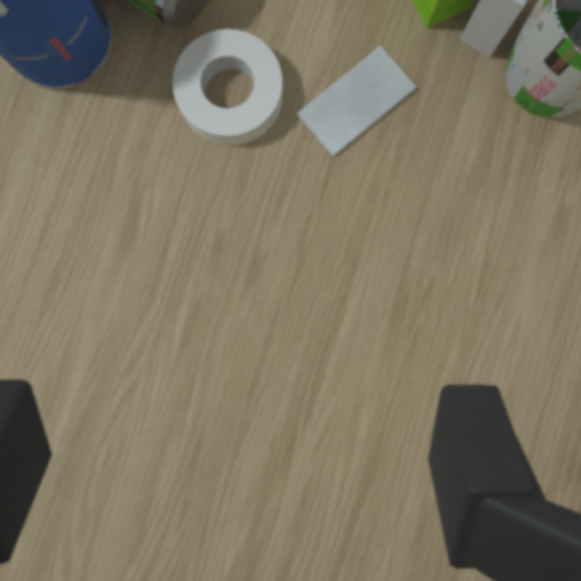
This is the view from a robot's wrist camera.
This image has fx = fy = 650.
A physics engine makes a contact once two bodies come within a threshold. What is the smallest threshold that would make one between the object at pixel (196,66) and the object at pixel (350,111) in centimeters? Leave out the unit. 1.1
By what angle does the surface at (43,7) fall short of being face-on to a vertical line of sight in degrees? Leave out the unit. 90
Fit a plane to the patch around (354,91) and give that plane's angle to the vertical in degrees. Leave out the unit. 90
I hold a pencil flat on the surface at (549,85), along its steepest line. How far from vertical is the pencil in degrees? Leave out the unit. 3
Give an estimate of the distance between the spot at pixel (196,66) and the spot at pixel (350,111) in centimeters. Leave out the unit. 9.5
